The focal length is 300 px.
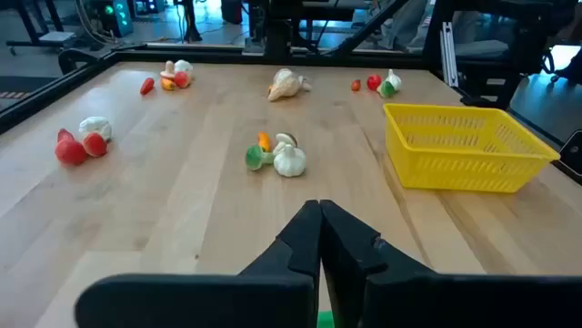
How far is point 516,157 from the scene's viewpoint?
0.924 ft

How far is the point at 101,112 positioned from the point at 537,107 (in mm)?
3207

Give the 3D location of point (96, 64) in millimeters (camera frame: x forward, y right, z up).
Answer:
(599, -404, 211)

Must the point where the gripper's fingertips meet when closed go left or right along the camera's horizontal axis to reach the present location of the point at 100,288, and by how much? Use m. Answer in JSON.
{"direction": "left", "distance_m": 0.033}

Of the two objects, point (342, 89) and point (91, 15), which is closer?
point (342, 89)

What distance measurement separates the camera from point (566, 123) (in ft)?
7.37

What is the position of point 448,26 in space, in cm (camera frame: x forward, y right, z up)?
(64.8, 34.5, 31.1)

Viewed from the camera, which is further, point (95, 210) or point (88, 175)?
point (88, 175)

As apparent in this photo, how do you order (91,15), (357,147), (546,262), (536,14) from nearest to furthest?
(546,262), (357,147), (536,14), (91,15)

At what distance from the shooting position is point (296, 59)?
2.260ft

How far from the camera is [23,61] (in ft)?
11.45

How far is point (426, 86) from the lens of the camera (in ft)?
2.00

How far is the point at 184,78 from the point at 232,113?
0.15 meters

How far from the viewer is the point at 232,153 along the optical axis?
371mm

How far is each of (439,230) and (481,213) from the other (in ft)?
0.19

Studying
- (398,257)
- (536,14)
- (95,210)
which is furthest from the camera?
(536,14)

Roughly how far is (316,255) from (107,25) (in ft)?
19.48

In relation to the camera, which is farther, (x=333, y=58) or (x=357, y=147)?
(x=333, y=58)

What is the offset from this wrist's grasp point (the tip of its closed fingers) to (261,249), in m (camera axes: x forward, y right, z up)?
(0.141, -0.037, -0.051)

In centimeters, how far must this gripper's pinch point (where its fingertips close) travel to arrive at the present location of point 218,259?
15.9

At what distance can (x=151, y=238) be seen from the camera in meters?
0.26

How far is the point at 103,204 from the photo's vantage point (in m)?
0.29

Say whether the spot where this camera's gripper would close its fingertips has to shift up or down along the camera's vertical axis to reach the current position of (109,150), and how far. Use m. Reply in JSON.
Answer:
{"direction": "up", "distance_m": 0.039}

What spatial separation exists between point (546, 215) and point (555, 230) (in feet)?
0.07

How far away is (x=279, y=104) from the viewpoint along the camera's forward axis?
0.50 m

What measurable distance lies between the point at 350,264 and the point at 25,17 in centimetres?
567.6

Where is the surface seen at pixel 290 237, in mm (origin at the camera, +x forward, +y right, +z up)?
(75, -1, -18)
